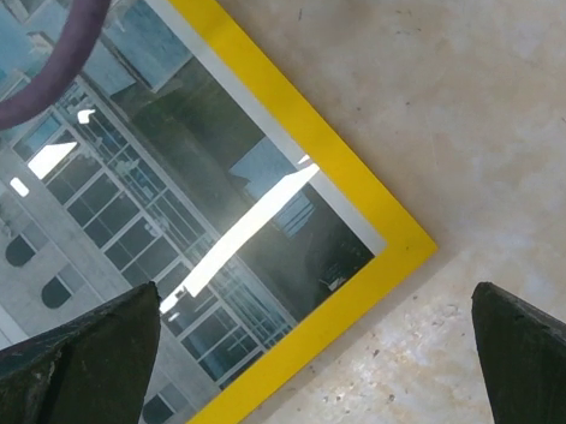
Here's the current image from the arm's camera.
Q: distance from fingertips to the yellow strip at pixel (x=409, y=250), in centimetres? No need to be exact. Answer in a sentence.
A: The distance from the fingertips to the yellow strip at pixel (x=409, y=250) is 16 cm.
